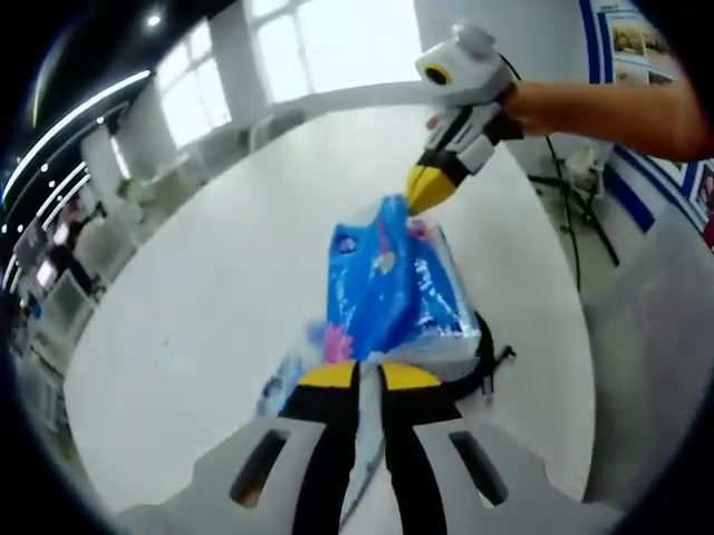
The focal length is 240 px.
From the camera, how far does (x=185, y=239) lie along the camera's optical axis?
51.0 centimetres

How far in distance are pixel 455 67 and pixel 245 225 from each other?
492mm

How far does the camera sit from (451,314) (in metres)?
0.142

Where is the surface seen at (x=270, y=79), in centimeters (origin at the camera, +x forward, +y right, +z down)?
(190.9, -107.7, -204.6)

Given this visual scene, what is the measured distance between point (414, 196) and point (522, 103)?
148mm

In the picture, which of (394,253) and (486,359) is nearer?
(394,253)

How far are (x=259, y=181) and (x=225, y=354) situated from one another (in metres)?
0.599

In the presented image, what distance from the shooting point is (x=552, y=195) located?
1.559m

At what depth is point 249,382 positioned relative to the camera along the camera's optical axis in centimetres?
22.4

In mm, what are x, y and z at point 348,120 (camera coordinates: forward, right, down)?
(1195, -103, -815)

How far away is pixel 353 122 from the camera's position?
1.141 metres

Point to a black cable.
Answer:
(488, 359)

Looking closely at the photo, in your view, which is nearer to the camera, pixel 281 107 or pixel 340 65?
pixel 340 65

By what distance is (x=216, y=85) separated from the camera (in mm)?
1967

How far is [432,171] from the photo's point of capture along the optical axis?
186mm

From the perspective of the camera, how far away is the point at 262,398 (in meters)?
0.203

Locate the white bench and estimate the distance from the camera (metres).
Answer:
[201,290], 0.350 metres

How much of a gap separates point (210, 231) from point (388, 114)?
1175 millimetres

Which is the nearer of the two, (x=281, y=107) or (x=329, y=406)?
(x=329, y=406)
